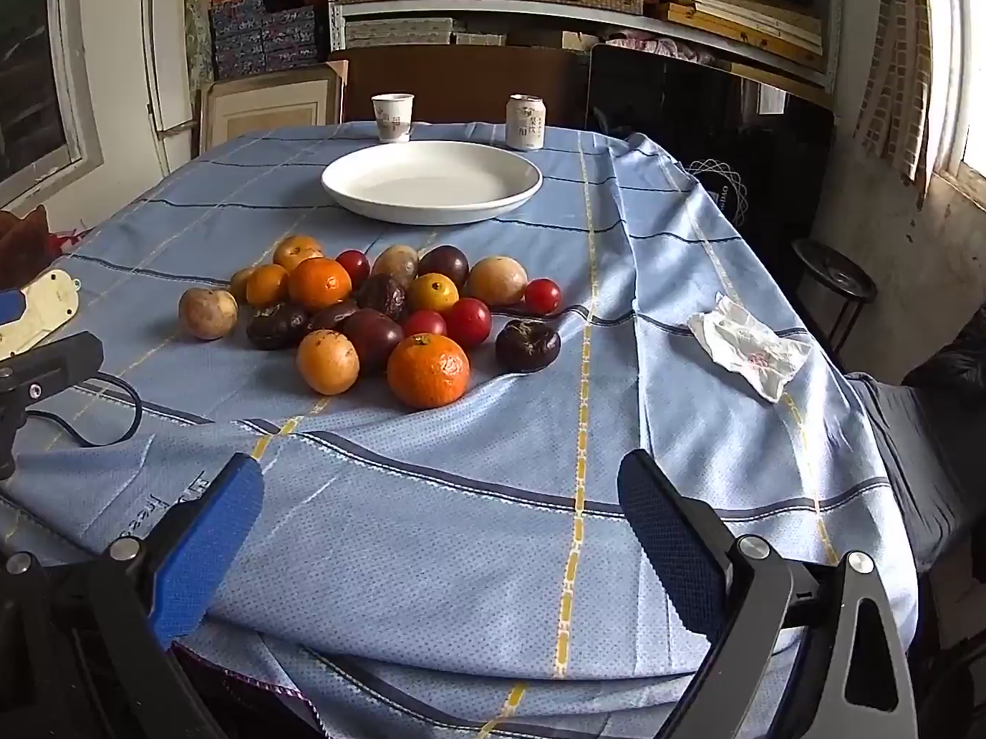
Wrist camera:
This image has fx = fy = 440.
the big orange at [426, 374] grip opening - 4.6 cm
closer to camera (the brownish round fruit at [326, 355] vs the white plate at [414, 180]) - The brownish round fruit
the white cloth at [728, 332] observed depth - 30.0 cm
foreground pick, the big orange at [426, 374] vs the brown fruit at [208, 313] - The big orange
